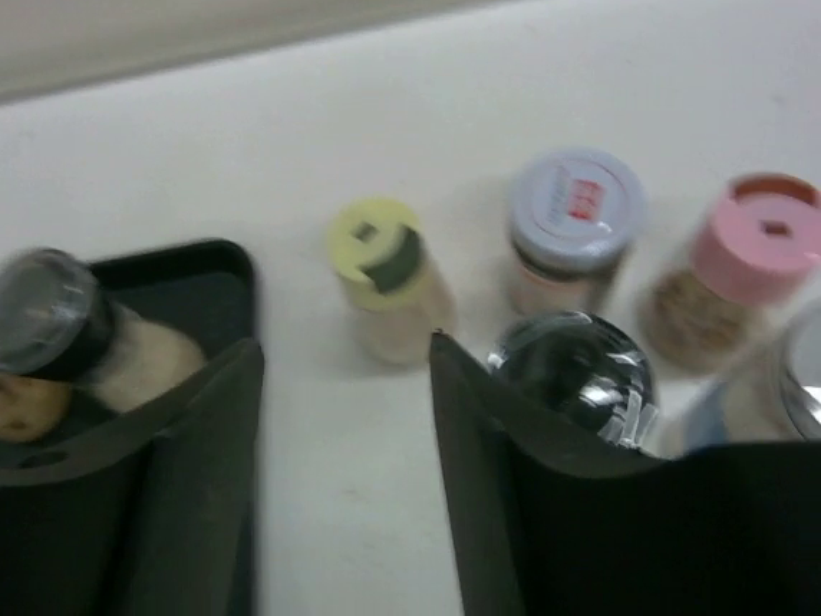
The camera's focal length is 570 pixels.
From the fingertips, the distance to the pink-capped bottle comes to 7 inches.
The gap between the jaw tips and the jar @ (x=395, y=286) is about 5 inches.
